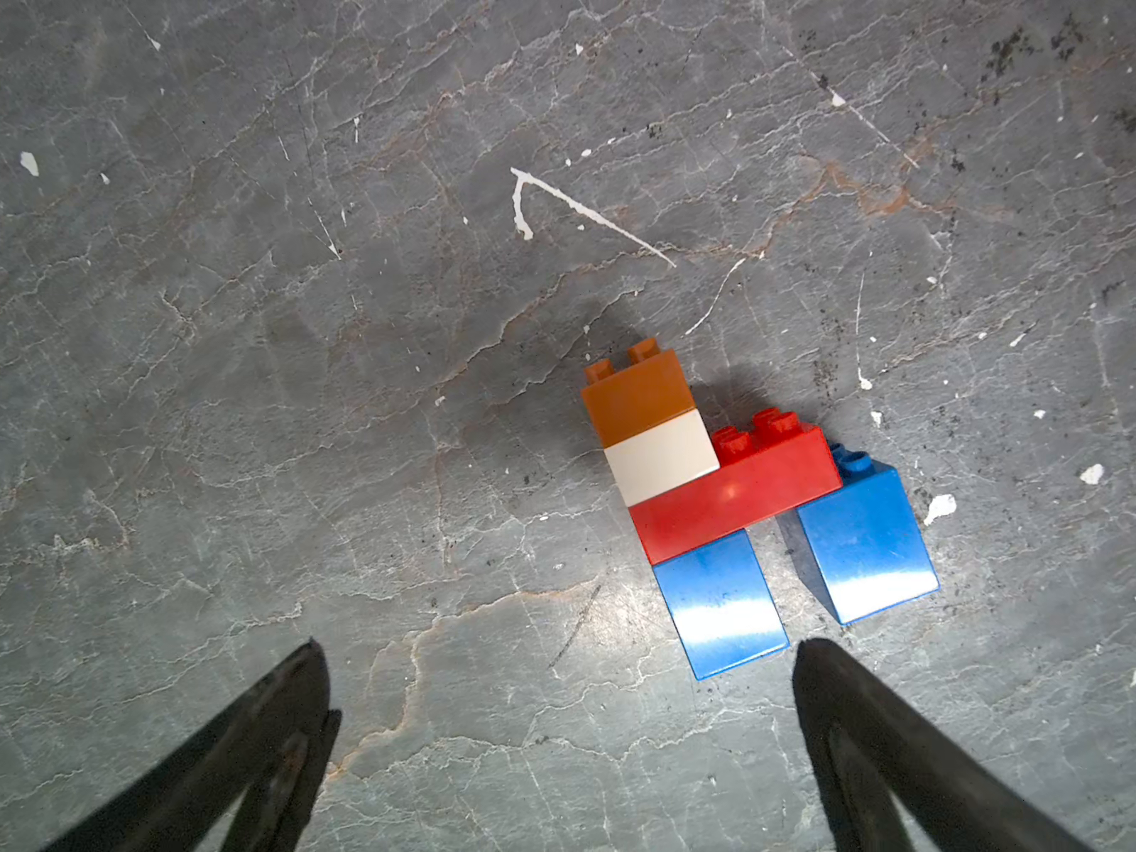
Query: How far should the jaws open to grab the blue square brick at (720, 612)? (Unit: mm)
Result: It measures about 31 mm.
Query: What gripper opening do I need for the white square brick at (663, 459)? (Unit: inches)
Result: The white square brick at (663, 459): about 0.7 in.
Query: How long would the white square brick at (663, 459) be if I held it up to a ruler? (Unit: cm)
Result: It measures roughly 3.1 cm.
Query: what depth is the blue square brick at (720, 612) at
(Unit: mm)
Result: It's 149 mm away.
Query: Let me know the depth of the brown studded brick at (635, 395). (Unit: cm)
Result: Around 14.7 cm.
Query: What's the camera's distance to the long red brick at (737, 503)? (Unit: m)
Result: The camera is 0.147 m from the long red brick at (737, 503).
